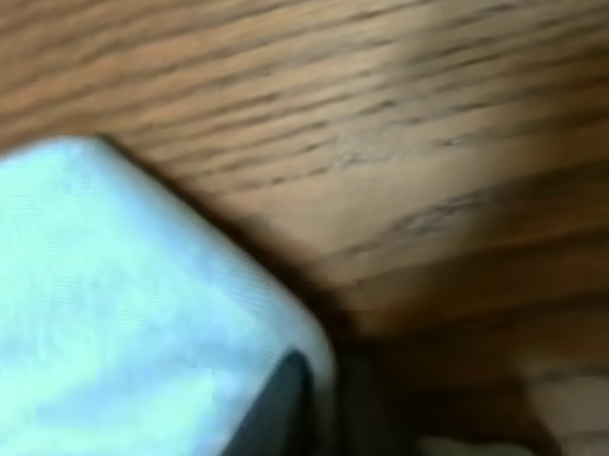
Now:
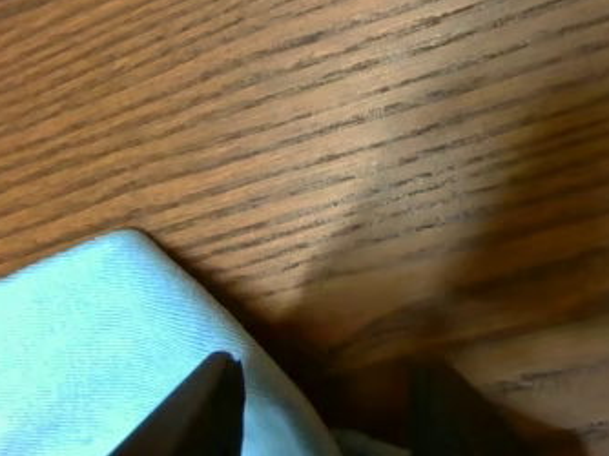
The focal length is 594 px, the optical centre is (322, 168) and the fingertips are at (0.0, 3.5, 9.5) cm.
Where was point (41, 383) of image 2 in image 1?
out of view
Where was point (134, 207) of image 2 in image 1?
[121, 71]
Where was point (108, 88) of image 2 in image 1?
out of view
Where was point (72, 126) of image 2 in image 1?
out of view
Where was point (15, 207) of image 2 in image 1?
out of view
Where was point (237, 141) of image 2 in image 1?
out of view
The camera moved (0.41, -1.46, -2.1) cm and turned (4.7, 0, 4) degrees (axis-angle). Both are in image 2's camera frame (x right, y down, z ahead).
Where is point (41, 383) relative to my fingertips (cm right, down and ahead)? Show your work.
Match in image 1: out of view, so can't triangulate
Estimated depth: about 13.8 cm
Right of the camera = (x - centre x) * depth / focal length = (41 - 322) * 13.8 / 594 = -6.5 cm
Down from the camera = (y - centre y) * depth / focal length = (383 - 168) * 13.8 / 594 = 5.0 cm
Offset = (right, down, depth) - fingertips = (-6.5, 5.0, 13.8) - (0.0, 3.5, 9.5) = (-6.5, 1.5, 4.3) cm
Between the fingers? no
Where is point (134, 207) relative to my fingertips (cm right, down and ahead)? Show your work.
Match in image 1: (121, 71)
Lens distortion: small
Corrected for the turn = (121, 71) rotated by (-4.7, 0, -4) degrees = (118, 135)
Shift in y = 135 - 207 = -72 px
Pixels from centre = 135 - 168 = -33 px
Depth = (focal length * move down - pixels from centre * move ahead) / shift = (594 * (-1.46) - (-33) * (-2.1)) / (-72) = (-867.24 - 69.3) / (-72) = -936.54 / (-72) = 13.0 cm
Right of the camera = (x - centre x) * depth / focal length = (134 - 322) * 13.0 / 594 = -4.1 cm
Down from the camera = (y - centre y) * depth / focal length = (207 - 168) * 13.0 / 594 = 0.9 cm
Offset = (right, down, depth) - fingertips = (-4.1, 0.9, 13.0) - (0.0, 3.5, 9.5) = (-4.1, -2.6, 3.5) cm
Between the fingers? no
